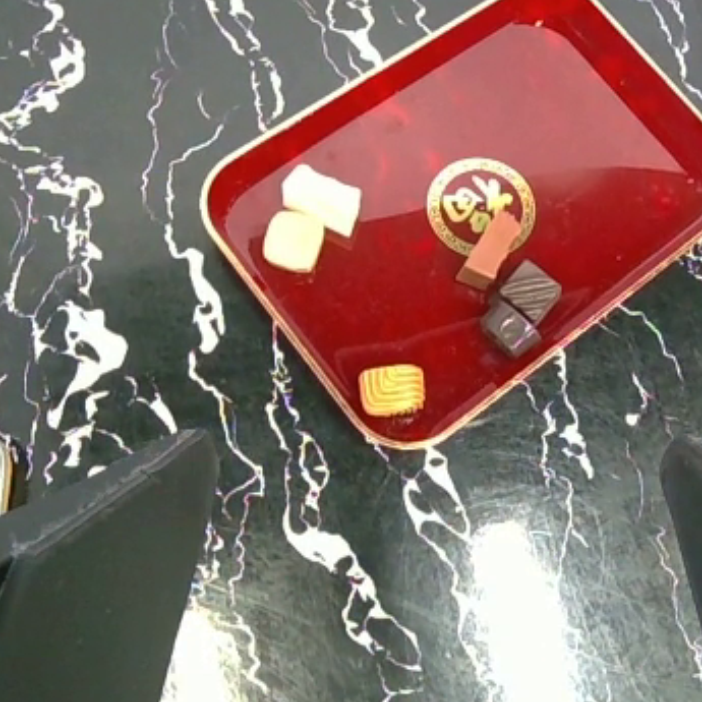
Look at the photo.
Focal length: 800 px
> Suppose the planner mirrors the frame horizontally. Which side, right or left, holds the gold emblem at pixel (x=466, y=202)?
left
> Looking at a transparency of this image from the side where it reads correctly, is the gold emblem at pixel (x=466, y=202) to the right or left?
right
